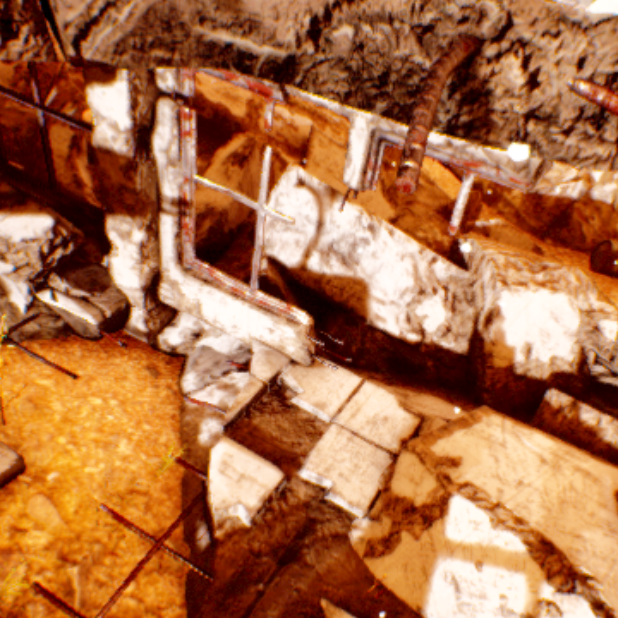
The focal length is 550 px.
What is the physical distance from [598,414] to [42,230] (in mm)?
4625

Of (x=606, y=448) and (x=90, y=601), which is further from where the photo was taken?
(x=606, y=448)

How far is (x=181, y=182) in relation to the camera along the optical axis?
13.8 feet

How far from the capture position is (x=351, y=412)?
160 inches

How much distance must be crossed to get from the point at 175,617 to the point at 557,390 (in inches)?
137

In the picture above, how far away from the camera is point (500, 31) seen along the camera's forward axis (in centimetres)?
117

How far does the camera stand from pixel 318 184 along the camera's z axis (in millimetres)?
4771

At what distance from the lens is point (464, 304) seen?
208 inches

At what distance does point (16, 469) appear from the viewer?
366 centimetres

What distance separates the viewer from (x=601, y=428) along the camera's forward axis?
14.3ft

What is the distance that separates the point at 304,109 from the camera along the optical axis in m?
8.97

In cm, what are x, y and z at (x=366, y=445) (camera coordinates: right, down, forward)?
(42, 99, 384)

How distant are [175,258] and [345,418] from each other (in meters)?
1.88

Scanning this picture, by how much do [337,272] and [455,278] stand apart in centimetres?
119

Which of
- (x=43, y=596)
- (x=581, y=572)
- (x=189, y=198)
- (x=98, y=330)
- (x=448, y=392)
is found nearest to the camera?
(x=581, y=572)

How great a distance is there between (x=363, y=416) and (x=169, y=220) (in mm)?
2110

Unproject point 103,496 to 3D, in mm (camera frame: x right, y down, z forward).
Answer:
(-1412, 1325, 3856)

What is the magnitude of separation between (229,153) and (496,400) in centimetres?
370

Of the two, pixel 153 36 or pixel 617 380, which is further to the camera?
pixel 617 380

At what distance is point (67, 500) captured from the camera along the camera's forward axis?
12.2 feet

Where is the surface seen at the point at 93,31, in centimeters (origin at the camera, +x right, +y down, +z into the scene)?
(-45, -59, 127)

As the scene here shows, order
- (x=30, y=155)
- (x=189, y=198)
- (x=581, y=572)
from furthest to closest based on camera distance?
(x=30, y=155), (x=189, y=198), (x=581, y=572)
